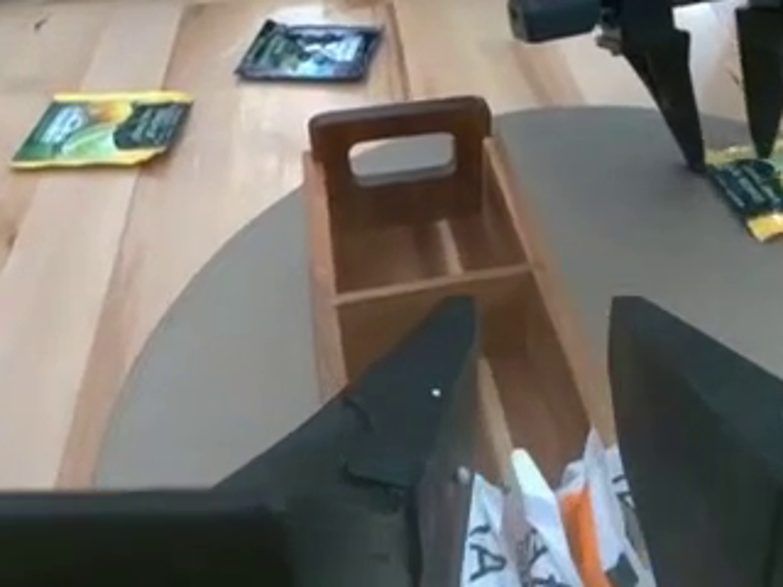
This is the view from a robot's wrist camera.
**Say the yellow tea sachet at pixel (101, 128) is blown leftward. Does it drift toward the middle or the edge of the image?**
the edge

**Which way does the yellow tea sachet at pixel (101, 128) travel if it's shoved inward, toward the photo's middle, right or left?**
right

